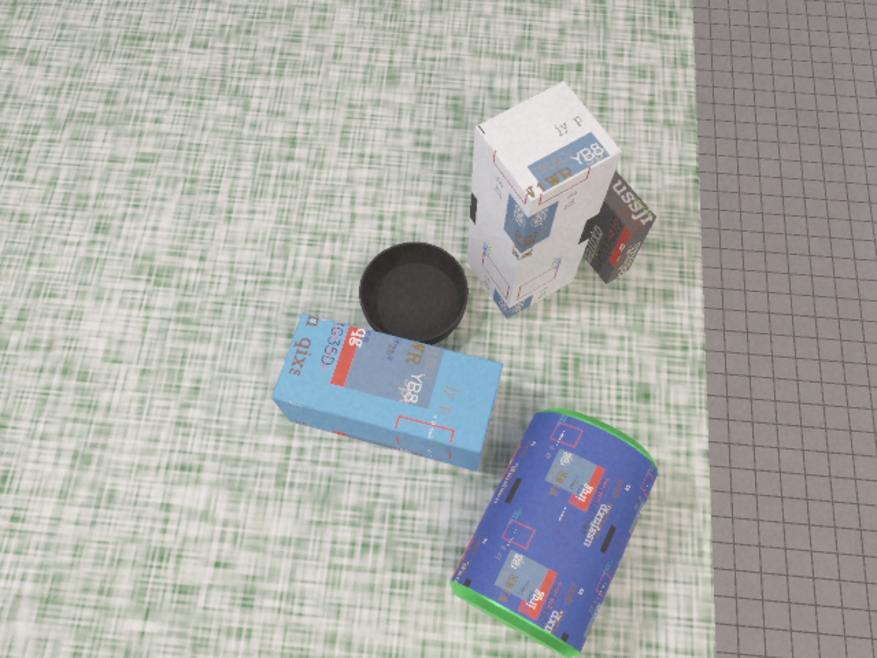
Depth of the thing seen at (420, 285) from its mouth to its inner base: 2.1 cm
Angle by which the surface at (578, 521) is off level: 10 degrees
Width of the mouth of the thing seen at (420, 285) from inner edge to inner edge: 6.5 cm
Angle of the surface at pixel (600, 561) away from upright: 47 degrees
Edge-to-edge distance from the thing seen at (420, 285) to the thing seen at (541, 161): 1.2 cm
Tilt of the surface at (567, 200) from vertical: 0 degrees
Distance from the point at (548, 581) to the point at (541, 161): 20.0 cm
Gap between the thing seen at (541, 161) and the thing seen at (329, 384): 4.8 cm
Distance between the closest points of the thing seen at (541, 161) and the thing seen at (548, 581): 7.2 cm
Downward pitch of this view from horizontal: 69 degrees
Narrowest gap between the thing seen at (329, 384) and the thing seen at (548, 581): 1.5 cm
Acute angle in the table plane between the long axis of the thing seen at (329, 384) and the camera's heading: 74 degrees
